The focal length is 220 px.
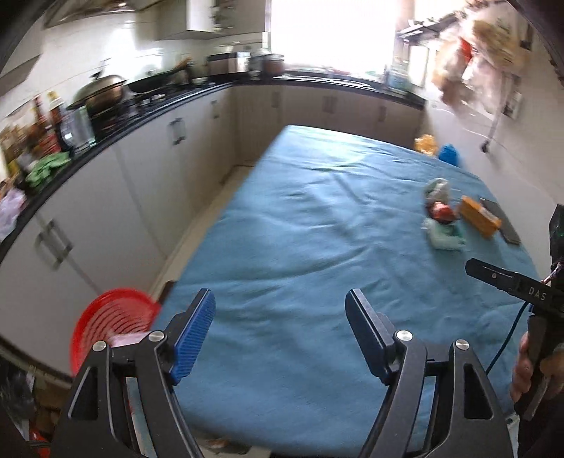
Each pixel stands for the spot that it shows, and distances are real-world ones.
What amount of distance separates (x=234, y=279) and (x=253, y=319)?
0.051 metres

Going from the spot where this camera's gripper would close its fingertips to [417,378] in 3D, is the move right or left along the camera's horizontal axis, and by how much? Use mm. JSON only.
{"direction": "right", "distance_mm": 44}

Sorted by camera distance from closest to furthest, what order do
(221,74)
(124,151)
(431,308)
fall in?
(431,308)
(124,151)
(221,74)

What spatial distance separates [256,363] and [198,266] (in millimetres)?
129

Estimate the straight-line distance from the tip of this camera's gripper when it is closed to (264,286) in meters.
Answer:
0.098

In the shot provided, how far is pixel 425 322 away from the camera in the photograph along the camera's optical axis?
192mm

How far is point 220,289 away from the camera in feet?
0.722

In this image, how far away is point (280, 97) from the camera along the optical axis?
134.9 centimetres

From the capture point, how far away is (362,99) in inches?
48.24

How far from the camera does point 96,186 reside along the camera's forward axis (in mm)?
532

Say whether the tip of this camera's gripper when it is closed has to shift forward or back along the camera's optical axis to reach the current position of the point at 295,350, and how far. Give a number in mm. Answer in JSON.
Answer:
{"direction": "forward", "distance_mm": 48}

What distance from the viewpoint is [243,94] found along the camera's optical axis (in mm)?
1375

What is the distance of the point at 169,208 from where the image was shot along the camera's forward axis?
100.8cm

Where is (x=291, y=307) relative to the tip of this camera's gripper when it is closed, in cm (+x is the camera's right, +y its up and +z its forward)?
(1.2, -3.8, 7.9)

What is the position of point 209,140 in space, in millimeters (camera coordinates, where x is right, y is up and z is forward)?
(-454, 607, 1246)

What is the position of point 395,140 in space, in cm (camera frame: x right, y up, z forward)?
(87.0, 70.9, 135.9)

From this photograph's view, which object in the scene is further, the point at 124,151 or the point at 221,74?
the point at 221,74

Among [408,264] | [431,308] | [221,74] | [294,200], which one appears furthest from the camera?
[221,74]

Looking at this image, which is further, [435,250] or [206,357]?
[435,250]

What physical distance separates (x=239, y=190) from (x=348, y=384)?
0.309 metres

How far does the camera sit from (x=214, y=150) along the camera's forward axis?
4.421 feet

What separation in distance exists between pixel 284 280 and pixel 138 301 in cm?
24.2

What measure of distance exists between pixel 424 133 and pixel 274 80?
1.138m

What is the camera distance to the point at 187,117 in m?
0.956

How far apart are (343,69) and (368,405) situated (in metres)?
2.200

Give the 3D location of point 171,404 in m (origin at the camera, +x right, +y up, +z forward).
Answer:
(-0.031, -0.048, 0.041)

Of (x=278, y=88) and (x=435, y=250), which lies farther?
(x=278, y=88)
